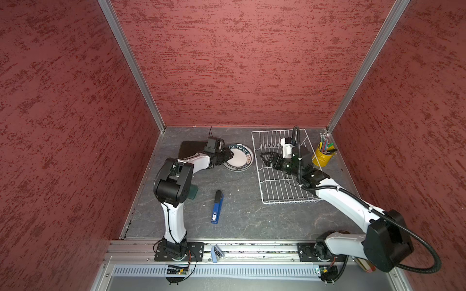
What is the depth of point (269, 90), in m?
1.04
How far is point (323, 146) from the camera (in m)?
0.99
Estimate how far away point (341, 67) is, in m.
0.95
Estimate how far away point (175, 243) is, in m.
0.64
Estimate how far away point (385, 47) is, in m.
0.83
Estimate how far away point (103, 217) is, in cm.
72.6
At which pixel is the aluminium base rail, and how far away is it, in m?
(245, 261), 0.740 m
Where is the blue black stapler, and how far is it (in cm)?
(219, 196), 87.2 cm
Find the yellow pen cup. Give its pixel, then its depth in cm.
(322, 159), 98.7 cm
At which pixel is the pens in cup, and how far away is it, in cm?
(325, 147), 99.3 cm
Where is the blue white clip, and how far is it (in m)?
(216, 253), 0.733 m
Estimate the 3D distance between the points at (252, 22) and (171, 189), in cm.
76.7
